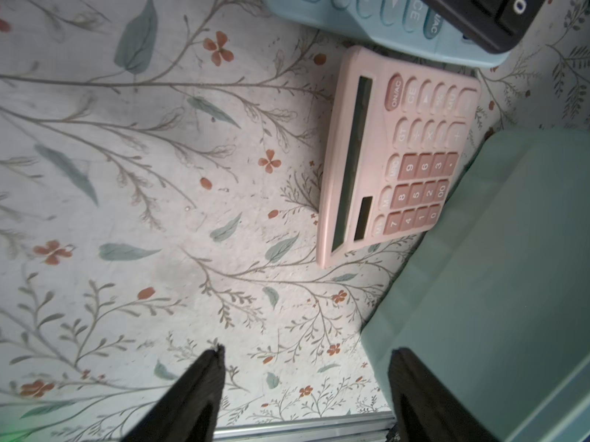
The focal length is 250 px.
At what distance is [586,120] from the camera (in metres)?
0.262

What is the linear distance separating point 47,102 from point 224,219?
9.8cm

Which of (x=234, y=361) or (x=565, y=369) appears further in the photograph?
(x=234, y=361)

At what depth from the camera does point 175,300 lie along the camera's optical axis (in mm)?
183

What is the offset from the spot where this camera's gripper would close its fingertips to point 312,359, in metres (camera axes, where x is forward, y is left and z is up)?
(0.175, -0.016, -0.091)

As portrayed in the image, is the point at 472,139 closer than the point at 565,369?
No

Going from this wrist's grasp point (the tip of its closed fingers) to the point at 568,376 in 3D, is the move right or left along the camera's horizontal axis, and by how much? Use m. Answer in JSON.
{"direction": "right", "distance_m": 0.143}

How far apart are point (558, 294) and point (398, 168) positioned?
11.7 cm

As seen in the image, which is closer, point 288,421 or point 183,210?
point 183,210

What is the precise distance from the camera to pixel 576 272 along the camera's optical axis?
0.139 metres

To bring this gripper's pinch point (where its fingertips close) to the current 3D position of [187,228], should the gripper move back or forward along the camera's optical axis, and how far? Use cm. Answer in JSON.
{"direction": "forward", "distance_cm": 6.9}

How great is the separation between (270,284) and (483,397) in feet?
0.539

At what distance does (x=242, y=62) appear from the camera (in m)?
0.136

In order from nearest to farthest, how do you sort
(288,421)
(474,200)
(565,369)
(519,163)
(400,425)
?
1. (400,425)
2. (565,369)
3. (519,163)
4. (474,200)
5. (288,421)

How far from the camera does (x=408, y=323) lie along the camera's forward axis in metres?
0.225

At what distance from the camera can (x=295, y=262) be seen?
207 millimetres

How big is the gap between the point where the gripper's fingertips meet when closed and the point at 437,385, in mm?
45

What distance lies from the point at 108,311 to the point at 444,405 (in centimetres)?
19.5

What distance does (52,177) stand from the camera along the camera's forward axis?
13.0 centimetres

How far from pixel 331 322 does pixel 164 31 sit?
24.9 centimetres

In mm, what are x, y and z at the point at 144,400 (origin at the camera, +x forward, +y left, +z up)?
(212, 125, -141)

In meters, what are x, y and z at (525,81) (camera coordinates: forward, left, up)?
(0.209, -0.201, 0.114)

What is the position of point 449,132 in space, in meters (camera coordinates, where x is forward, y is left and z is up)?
(0.181, -0.115, 0.062)

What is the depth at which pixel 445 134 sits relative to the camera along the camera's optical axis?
180mm

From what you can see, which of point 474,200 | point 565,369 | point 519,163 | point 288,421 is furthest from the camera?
point 288,421

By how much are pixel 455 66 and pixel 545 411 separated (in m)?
0.212

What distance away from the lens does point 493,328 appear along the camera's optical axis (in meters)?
0.169
